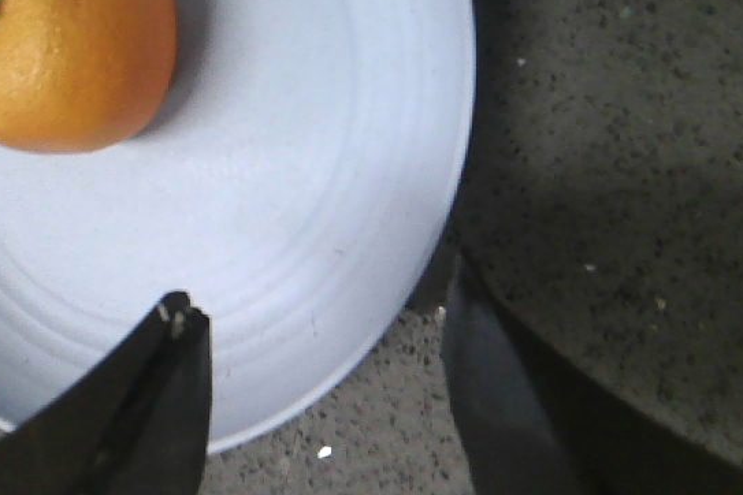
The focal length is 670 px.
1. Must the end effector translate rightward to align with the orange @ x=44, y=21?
nope
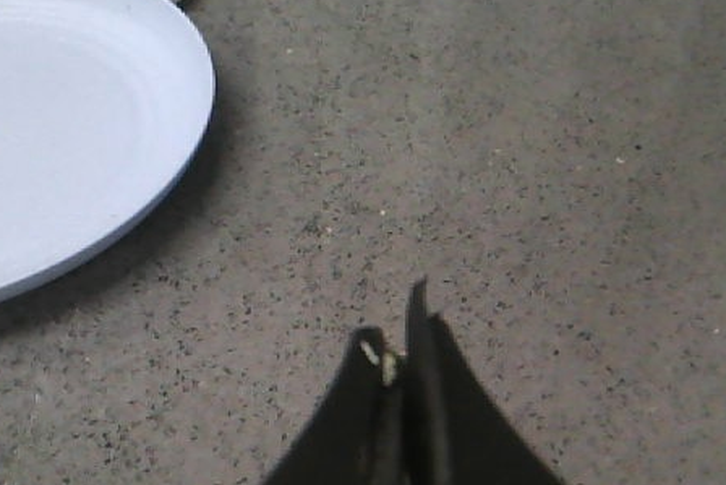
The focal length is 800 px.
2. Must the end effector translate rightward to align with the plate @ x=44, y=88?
nope
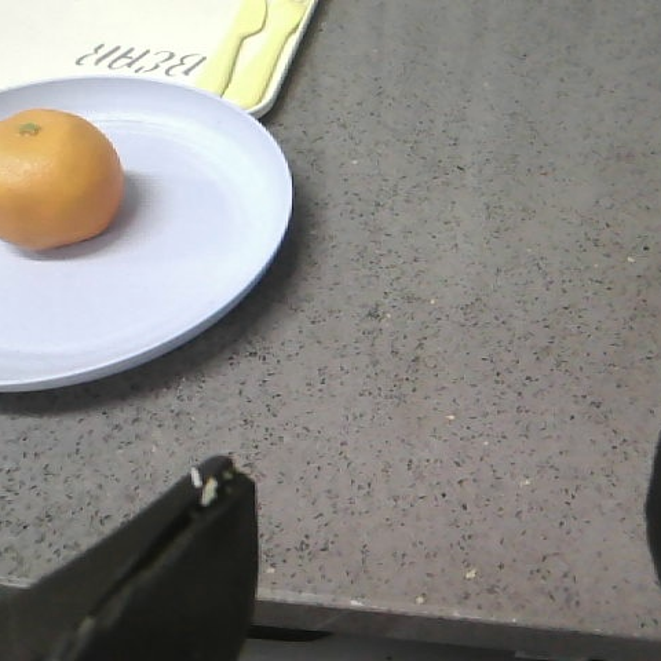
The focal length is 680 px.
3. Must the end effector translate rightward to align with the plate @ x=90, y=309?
nope
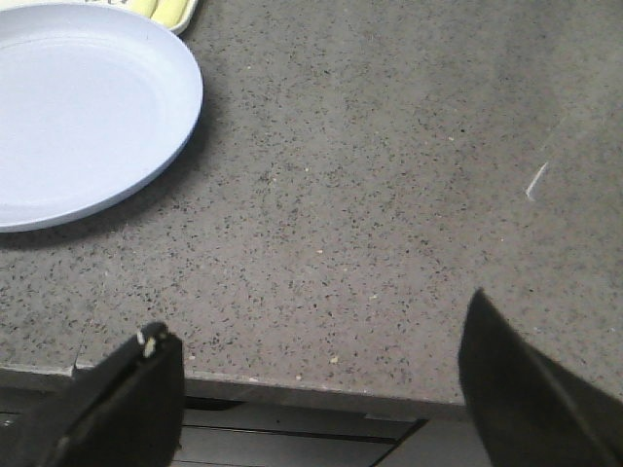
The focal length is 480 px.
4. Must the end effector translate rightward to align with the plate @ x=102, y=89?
nope
